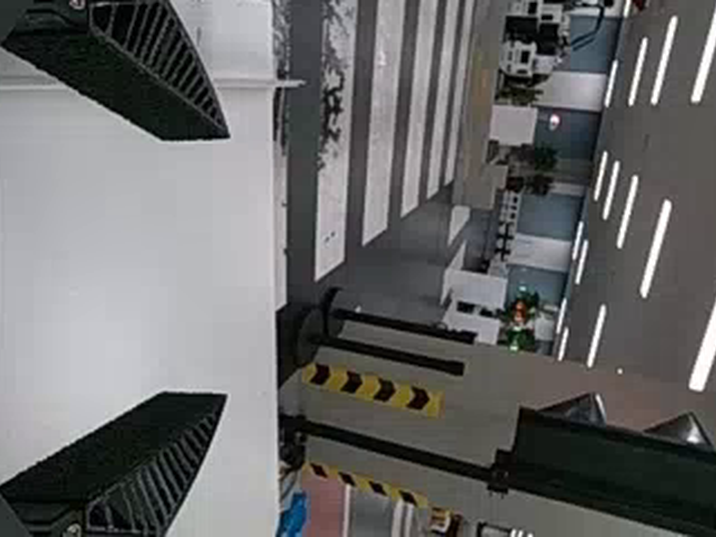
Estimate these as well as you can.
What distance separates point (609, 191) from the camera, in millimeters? 10113 millimeters
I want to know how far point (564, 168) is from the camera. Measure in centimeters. 1403.0 centimeters
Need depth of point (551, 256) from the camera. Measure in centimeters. 1481.4 centimeters
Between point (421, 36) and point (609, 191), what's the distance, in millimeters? 8022 millimeters
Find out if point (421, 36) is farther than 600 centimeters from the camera Nope
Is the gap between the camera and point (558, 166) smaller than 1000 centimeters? Nope
